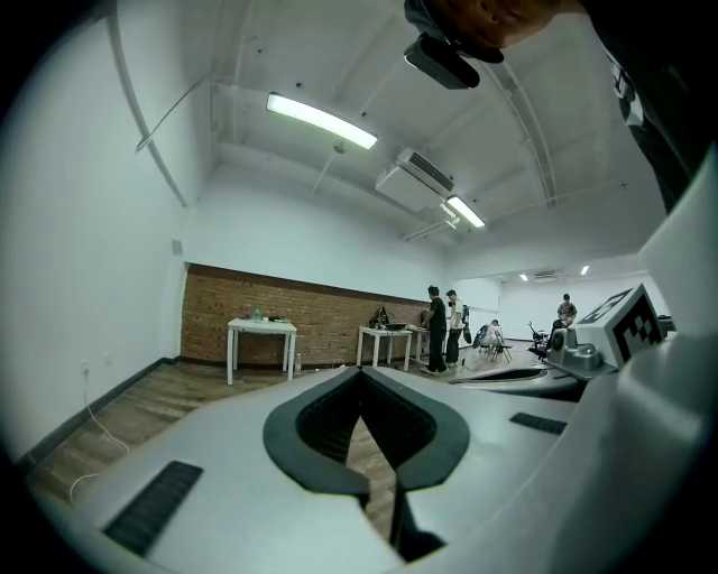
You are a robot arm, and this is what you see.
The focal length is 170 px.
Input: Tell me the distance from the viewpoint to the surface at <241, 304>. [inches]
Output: Looks like 85.8 in.
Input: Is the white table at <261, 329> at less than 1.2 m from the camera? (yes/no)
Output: no
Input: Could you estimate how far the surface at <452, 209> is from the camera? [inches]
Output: Depth: 106.1 in.
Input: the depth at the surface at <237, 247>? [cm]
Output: It's about 208.9 cm away.
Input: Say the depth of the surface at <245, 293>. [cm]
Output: That's 221.7 cm.
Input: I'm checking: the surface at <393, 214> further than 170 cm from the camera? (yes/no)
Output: yes
